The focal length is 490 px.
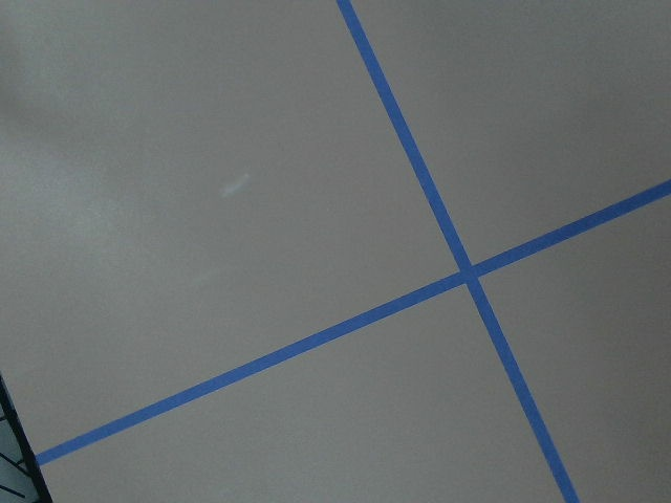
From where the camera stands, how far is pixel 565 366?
0.371 meters

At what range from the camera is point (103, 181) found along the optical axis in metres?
0.411

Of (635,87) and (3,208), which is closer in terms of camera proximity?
(635,87)

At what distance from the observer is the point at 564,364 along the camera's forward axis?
0.371 m

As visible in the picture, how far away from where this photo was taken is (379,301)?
386mm

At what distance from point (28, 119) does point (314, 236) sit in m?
0.269

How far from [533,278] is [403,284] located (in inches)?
3.89

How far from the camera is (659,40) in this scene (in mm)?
364

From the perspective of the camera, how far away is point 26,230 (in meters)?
0.418

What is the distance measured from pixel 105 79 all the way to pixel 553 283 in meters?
0.401

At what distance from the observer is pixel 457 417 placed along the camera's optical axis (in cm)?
37.9

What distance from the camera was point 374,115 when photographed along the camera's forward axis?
0.387 meters

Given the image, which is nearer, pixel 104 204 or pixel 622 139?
pixel 622 139

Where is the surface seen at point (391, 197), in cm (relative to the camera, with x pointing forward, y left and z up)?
(38.5, -4.4, 4.5)

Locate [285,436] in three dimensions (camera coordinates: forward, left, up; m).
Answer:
(0.393, 0.041, -0.147)

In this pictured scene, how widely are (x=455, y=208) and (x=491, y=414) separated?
162 mm

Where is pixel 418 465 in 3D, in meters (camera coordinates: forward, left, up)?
(0.382, -0.065, -0.166)

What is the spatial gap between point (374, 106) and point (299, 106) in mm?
61

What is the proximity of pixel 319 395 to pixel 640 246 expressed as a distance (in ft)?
0.887

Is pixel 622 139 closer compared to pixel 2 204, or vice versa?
pixel 622 139

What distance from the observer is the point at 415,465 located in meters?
0.382
